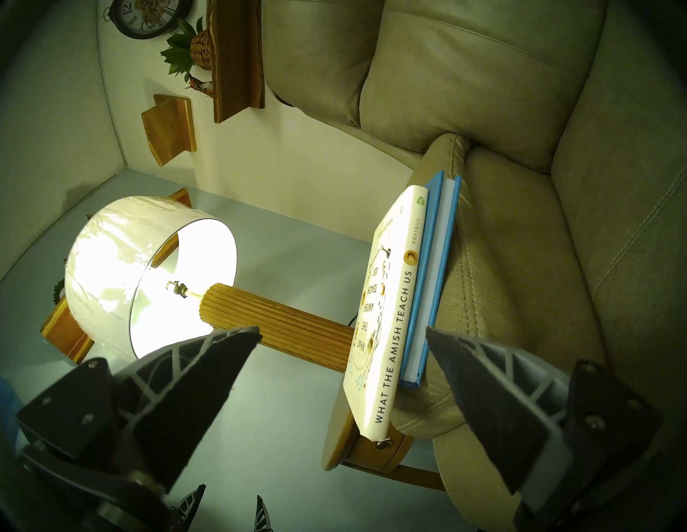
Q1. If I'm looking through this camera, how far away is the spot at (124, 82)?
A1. 1.17 m

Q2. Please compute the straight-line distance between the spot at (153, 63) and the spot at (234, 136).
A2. 0.58 m

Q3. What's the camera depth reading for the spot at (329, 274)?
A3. 1.30 m

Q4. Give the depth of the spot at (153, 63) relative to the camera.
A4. 1.07 m

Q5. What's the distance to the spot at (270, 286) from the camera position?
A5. 1.20 m

